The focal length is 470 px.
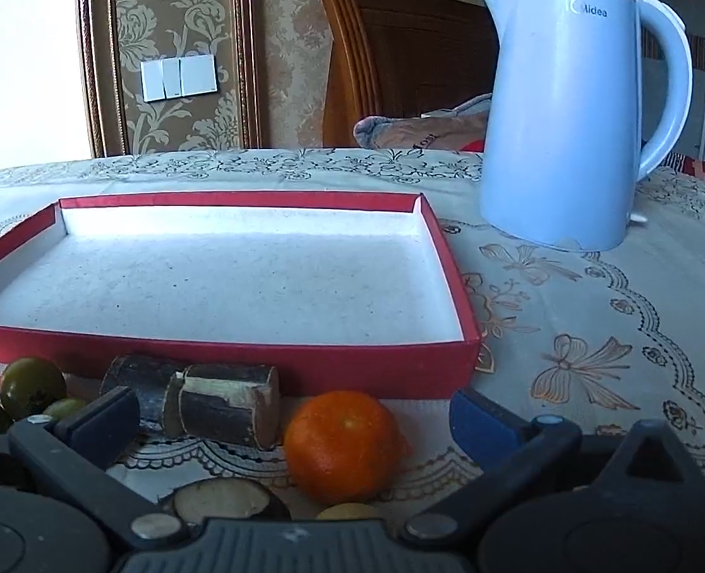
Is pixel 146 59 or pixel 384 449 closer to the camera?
pixel 384 449

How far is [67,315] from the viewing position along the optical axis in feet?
0.86

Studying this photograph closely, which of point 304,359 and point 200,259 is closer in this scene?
point 304,359

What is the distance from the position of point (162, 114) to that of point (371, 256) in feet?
2.66

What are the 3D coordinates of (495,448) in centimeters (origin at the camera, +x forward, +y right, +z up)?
(10.4, 3.5, -3.8)

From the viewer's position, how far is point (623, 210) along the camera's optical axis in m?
0.37

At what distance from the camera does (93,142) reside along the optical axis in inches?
33.14

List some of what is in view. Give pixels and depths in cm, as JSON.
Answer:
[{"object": "pale blue electric kettle", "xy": [573, 117], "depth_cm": 33.7}, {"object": "white floor", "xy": [224, 282], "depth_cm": 30.5}]

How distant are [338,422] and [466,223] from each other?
0.29 m

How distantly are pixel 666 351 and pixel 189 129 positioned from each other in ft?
3.34

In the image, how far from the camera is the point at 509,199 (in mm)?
391

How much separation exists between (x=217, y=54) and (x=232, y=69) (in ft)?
0.18

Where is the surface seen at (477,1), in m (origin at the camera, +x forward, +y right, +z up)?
(1.602, 0.536, 1.131)

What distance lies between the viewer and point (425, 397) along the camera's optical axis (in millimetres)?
215

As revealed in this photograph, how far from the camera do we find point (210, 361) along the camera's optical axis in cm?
19.5

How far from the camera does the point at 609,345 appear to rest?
251mm

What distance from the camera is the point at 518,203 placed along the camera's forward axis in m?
0.39

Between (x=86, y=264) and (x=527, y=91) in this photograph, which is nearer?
(x=86, y=264)
